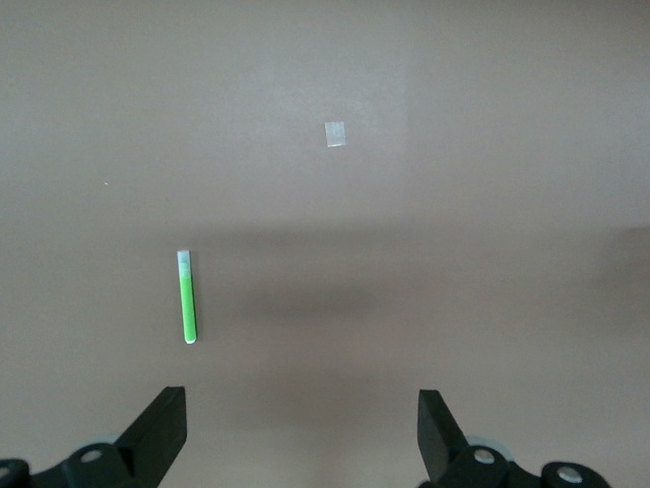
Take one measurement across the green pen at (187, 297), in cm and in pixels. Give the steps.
Real span ≈ 13.3 cm
Opposite edges: (183, 250), (191, 343)
Span in the image = sqrt((191 - 183)^2 + (343 - 250)^2) = 93 px
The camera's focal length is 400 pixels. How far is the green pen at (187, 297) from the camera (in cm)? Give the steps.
Distance from the camera = focal length * real span / span in the image = 400 * 13.3 / 93 = 57.2 cm
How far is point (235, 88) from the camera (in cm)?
49.3
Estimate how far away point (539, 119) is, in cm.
51.3
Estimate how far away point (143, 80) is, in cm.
48.7
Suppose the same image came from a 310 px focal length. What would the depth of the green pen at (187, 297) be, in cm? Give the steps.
Distance from the camera = focal length * real span / span in the image = 310 * 13.3 / 93 = 44.3 cm
